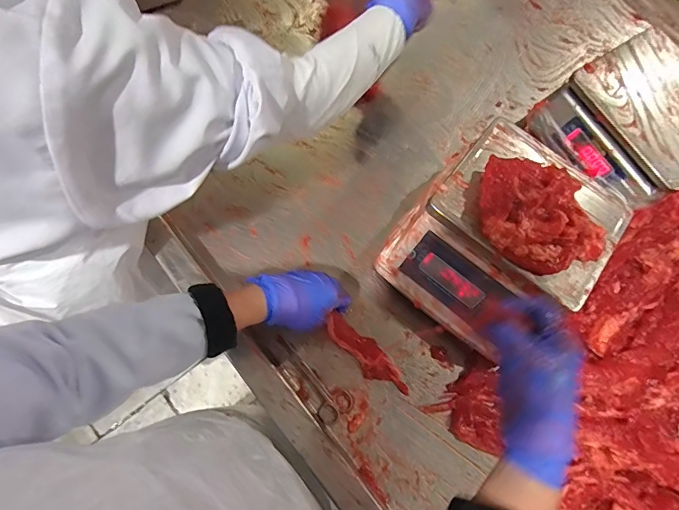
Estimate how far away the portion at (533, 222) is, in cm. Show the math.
Edges: (479, 228), (604, 229)
True span ≈ 14.0 cm
Span in pixels = sqrt((604 - 479)^2 + (229 - 228)^2) = 125 px
Focal length ≈ 420 px
Distance from the camera = focal length * true span / span in pixels = 420 * 14.0 / 125 = 47.0 cm
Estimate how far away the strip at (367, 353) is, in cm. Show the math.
Edges: (333, 311), (406, 395)
True span ≈ 15.0 cm
Span in pixels = sqrt((406 - 333)^2 + (395 - 311)^2) = 111 px
Distance from the camera = focal length * true span / span in pixels = 420 * 15.0 / 111 = 56.8 cm
